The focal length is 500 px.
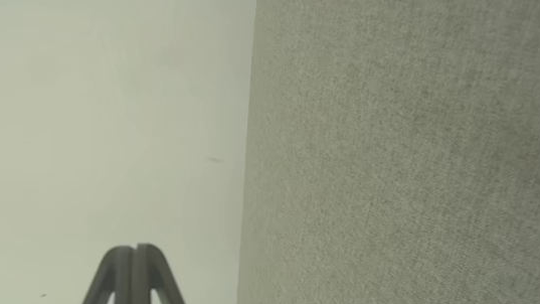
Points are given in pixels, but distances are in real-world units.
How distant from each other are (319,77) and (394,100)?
83mm

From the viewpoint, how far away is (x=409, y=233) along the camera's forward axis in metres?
0.232

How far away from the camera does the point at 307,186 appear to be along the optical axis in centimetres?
33.5

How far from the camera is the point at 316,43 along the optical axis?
1.074 feet

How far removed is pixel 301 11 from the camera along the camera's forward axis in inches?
13.95

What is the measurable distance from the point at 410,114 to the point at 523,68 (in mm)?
56

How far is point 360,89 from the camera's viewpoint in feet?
0.901

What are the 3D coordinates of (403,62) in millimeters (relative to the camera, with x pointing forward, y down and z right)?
(242, -37, 55)

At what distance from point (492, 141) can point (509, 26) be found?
0.037 metres

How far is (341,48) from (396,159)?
0.265 ft

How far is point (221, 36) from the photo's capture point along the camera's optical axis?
0.603 m

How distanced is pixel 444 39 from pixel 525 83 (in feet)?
0.143

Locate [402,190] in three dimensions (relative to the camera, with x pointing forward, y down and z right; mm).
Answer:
(238, 18, 57)

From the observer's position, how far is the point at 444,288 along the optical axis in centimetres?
21.0

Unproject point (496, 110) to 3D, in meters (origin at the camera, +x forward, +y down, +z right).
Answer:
(0.193, -0.012, 0.074)

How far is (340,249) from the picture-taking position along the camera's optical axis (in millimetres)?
288

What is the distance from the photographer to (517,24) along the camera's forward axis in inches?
7.36
